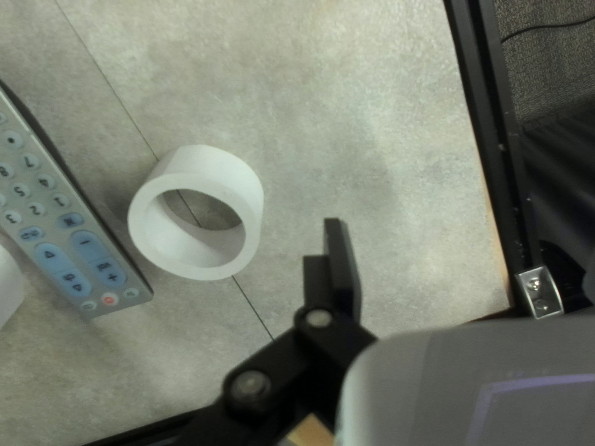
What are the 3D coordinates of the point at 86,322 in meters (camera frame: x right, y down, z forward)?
(-0.144, 0.068, 0.307)

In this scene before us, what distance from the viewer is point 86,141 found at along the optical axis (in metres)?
0.244

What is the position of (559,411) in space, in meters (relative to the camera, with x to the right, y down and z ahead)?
(0.041, 0.029, 0.068)

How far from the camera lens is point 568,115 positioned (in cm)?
110.2

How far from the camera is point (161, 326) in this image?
12.17 inches

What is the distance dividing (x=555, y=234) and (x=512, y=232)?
537mm

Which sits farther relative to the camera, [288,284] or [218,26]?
[288,284]

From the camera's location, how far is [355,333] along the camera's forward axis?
0.104m

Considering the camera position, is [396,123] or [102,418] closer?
[396,123]

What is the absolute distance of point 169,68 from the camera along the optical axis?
0.226 m

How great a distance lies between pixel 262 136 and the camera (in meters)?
0.244

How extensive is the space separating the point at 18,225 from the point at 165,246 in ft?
0.260

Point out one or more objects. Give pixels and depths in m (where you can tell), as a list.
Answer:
- white ring [245, 198]
- remote [22, 182]: 0.227 m

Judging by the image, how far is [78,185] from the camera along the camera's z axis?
0.238 meters

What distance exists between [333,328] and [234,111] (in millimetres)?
161

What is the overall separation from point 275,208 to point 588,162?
0.839 meters

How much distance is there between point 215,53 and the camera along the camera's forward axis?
22.3 centimetres

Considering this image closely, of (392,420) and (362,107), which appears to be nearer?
(392,420)
